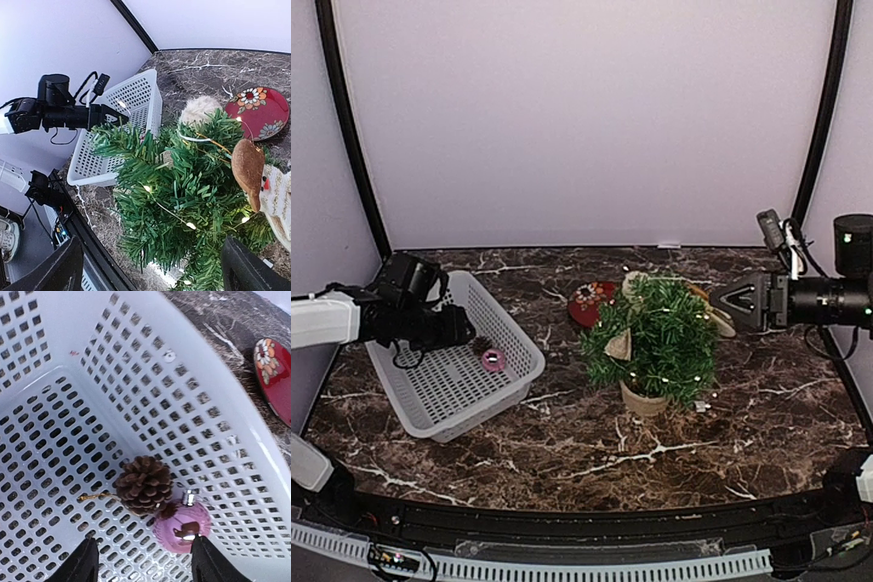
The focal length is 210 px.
Q: lateral offset of the fabric bird ornament at (275, 194) from the end effector's fingertips.
1. right: 9.7 cm 2. left: 9.7 cm
Answer: 1
If the gripper moves 7 cm in the direction it points, is it still short of the fabric bird ornament at (275, 194), or not?
1. Yes 2. No
Answer: 2
